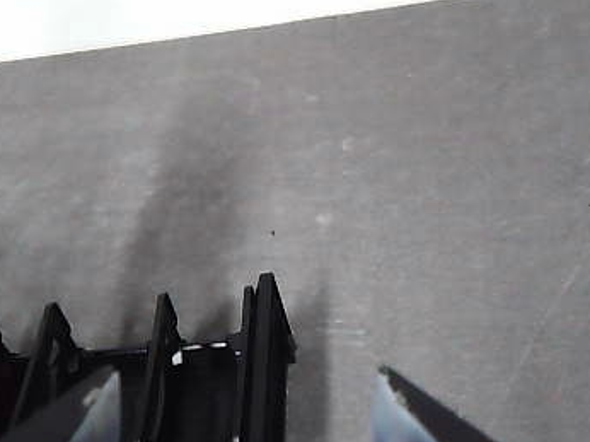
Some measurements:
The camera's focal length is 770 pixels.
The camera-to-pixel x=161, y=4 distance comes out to 77.8 centimetres.
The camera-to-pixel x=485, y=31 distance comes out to 71.2 centimetres.
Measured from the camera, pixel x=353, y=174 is 61.2 centimetres away.
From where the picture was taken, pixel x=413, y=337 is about 49.9 centimetres away.
